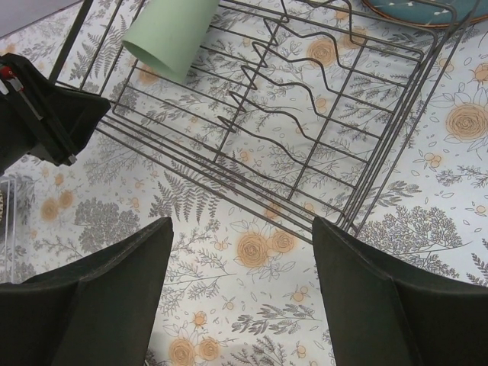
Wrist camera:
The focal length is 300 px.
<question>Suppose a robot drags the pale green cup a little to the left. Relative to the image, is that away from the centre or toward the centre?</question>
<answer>Away from the centre.</answer>
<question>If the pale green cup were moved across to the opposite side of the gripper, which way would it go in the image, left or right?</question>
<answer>Right.</answer>
